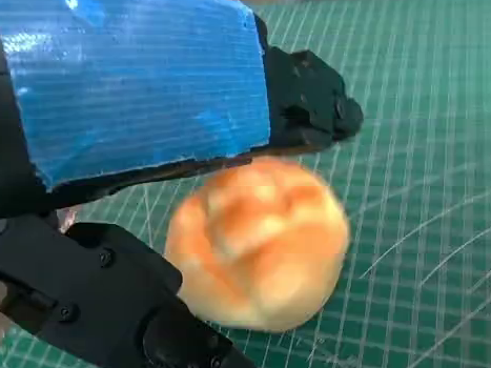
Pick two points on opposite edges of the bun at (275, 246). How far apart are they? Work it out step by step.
True size ≈ 6.9 cm
Edges: (170, 224), (343, 261)
Size in the image = √((343 − 170)² + (261 − 224)²) = 177 px
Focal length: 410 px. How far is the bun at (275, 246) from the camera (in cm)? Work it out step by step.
Depth = focal length × true size ÷ size in the image = 410 × 6.9 ÷ 177 = 16.0 cm
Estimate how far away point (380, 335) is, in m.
0.16
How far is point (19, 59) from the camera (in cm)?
5.2
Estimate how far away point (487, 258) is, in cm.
17.1
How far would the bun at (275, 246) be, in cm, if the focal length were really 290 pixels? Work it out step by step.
Depth = focal length × true size ÷ size in the image = 290 × 6.9 ÷ 177 = 11.3 cm
